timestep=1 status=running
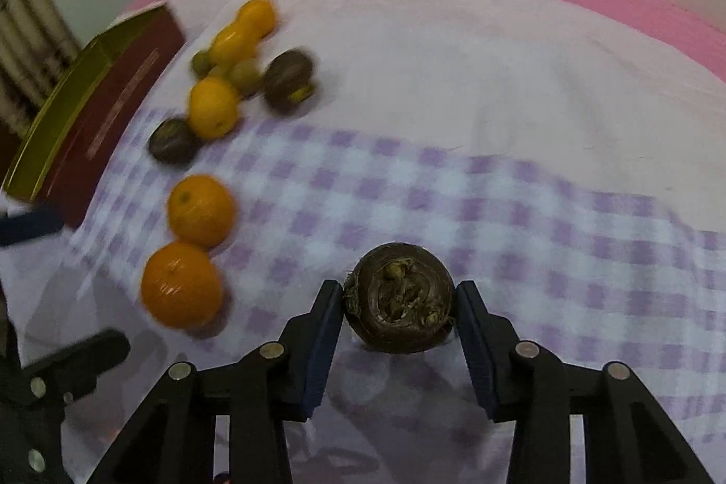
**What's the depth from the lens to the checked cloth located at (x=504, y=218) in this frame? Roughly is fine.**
143 mm

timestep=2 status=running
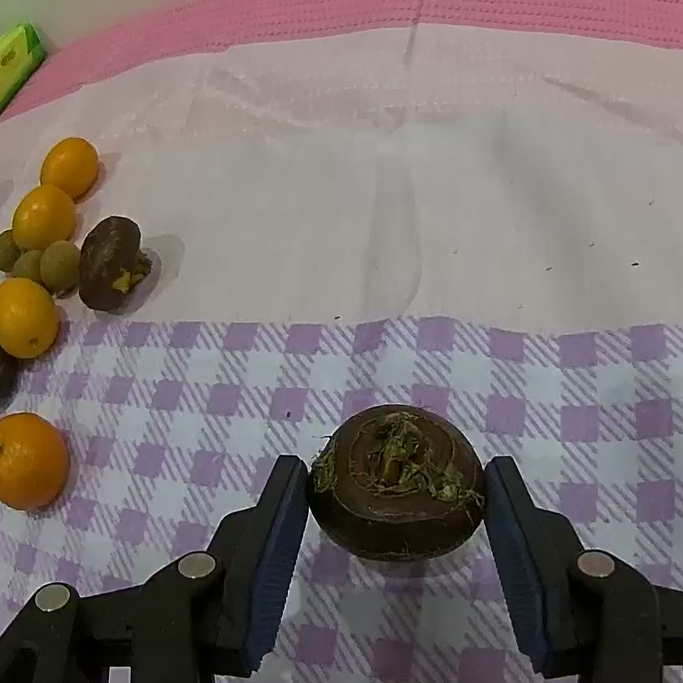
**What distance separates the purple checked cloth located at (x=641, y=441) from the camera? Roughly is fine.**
143 mm

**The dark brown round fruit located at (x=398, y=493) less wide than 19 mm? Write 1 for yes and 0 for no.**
0

